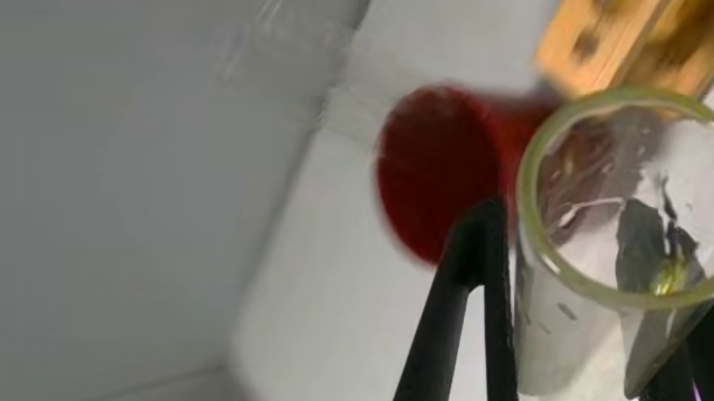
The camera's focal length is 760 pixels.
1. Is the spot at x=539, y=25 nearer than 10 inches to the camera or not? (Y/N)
N
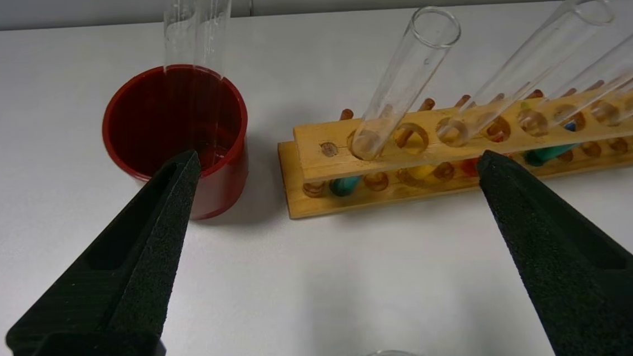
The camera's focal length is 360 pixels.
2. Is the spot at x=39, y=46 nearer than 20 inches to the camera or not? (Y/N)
Y
